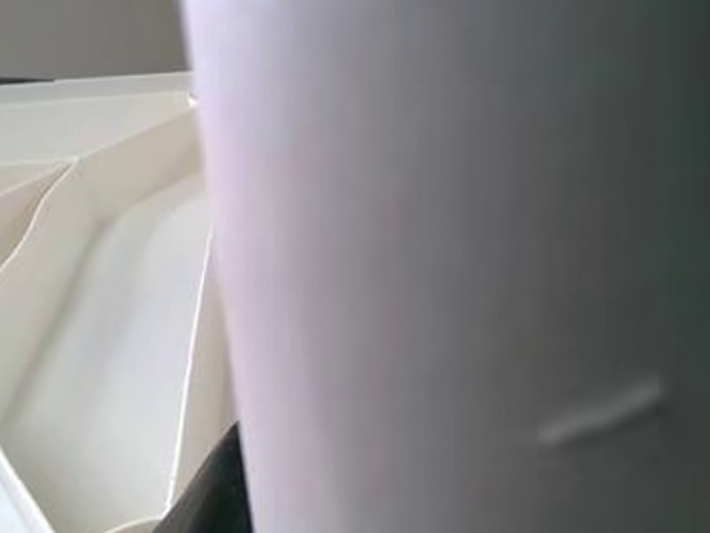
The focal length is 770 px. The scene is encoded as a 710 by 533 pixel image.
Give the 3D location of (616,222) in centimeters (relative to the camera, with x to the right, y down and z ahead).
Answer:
(1.5, -0.3, 4.3)

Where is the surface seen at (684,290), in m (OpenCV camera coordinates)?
(0.019, 0.001, 0.043)

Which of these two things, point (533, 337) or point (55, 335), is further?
point (55, 335)

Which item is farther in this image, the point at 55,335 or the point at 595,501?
the point at 55,335

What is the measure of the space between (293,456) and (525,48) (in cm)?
3.3

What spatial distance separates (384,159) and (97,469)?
0.929 feet

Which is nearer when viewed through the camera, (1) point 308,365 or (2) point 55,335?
(1) point 308,365

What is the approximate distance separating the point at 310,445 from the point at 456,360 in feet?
0.047

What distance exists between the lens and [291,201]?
52 mm

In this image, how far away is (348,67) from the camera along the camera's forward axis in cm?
4.7

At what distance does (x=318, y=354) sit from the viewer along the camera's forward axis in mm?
53

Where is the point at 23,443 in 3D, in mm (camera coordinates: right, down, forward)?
(-132, 71, 312)

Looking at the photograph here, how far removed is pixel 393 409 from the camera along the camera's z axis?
0.165 feet

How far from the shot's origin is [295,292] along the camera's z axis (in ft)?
0.176

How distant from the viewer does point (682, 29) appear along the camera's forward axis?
4.0 centimetres

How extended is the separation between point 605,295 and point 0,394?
32.8 centimetres

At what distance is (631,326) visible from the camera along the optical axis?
0.044 metres

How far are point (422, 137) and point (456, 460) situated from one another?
0.069ft

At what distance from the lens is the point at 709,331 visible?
4.4cm

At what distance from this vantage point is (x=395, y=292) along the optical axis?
4.8cm
